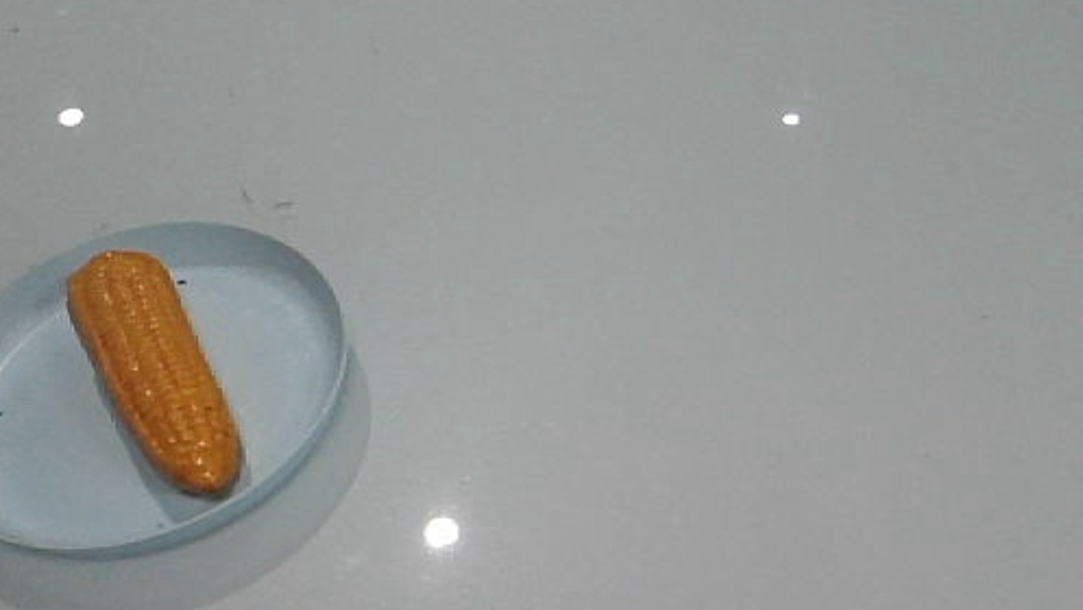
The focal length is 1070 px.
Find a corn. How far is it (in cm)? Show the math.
Location: (129, 316)
Opposite edges: (111, 398), (203, 353)
Size in the image = sqrt((203 - 111)^2 + (398 - 353)^2) = 102 px
Real size ≈ 4.0 cm
Distance = focal length * real size / size in the image = 1070 * 4.0 / 102 = 42.0 cm
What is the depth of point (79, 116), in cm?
60.6
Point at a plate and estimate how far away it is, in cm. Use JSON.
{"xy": [27, 454], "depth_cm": 46.9}
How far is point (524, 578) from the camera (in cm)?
41.9
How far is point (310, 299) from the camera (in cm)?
50.7
